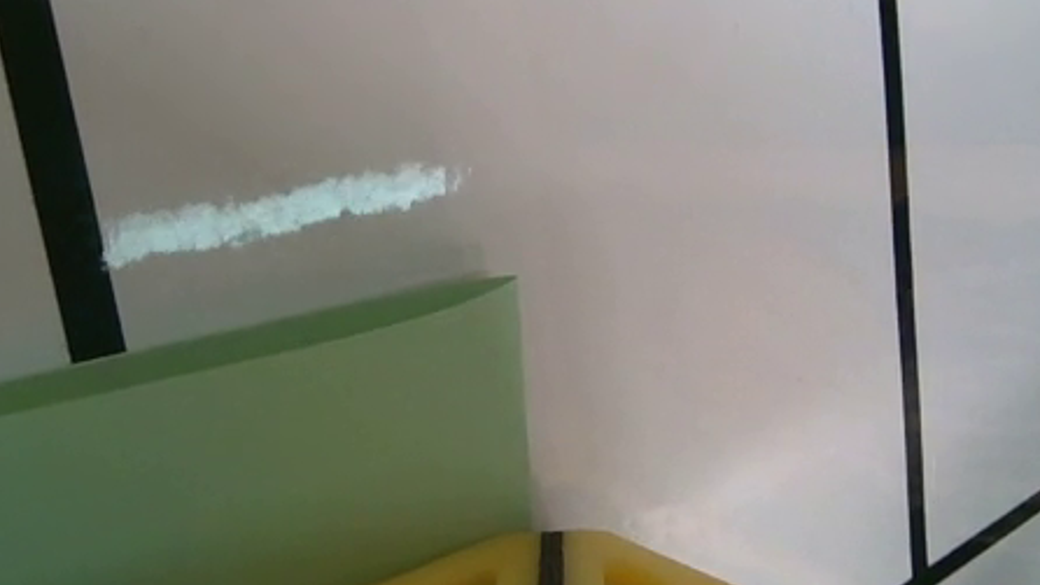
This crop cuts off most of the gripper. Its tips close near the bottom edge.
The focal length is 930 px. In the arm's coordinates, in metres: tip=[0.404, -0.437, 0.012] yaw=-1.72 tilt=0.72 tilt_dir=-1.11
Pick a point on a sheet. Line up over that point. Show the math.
Sheet: at (148, 516)
Where the gripper would land: (536, 566)
Gap right in the picture ≈ -0.038 m
Gap up in the picture ≈ 0.013 m
Picture right, in the arm's axes = (cos(yaw), sin(yaw)) = (cos(-1.72), sin(-1.72)) = (-0.149, -0.989)
Picture up, in the arm's axes = (-sin(yaw), cos(yaw)) = (0.989, -0.149)
Move = gap right * picture right + gap up * picture up = -0.038 * (-0.149, -0.989) + 0.013 * (0.989, -0.149) = (0.019, 0.036) m
New position = tip + move = (0.404, -0.437) + (0.019, 0.036) = (0.423, -0.401) m
Distance to move = sqrt(0.019^2 + 0.036^2) = 0.041 m
Lined up to begin with (within 0.02 m)? 0.041 >= 0.02, so no
